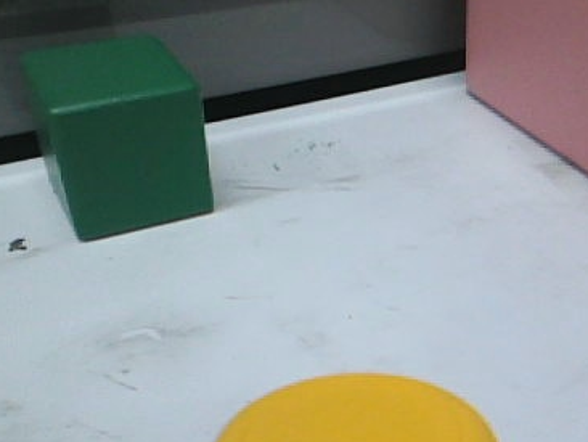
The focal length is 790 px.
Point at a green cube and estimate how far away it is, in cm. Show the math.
Location: (118, 106)
Edges: (103, 42), (145, 225)
Apparent size = √((145 − 103)² + (225 − 42)²) = 188 px
Actual size ≈ 6.4 cm
Depth = focal length × actual size / apparent size = 790 × 6.4 / 188 = 26.9 cm
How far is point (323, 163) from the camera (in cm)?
31.7
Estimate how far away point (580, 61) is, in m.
0.29
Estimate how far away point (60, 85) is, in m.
0.25
